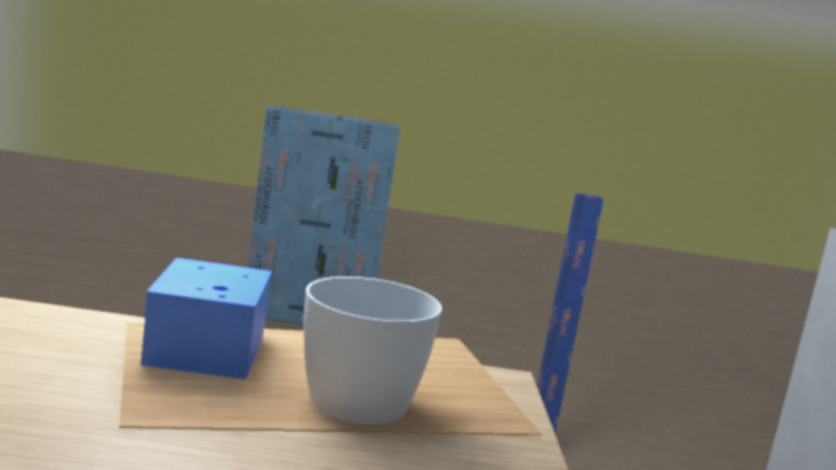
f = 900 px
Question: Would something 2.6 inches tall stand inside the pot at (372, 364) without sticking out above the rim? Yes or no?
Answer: Yes

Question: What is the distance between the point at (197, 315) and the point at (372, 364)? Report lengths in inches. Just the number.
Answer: 7.6

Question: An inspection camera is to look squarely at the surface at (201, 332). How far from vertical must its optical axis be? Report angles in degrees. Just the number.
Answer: 90

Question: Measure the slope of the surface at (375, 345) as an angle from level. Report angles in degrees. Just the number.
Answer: 86

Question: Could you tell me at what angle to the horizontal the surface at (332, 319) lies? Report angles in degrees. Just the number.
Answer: 89

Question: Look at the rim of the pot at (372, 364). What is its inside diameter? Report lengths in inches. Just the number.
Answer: 5.0

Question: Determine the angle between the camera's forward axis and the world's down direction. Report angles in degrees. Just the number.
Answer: 77

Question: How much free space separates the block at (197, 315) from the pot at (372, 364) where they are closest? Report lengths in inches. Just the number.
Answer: 2.0

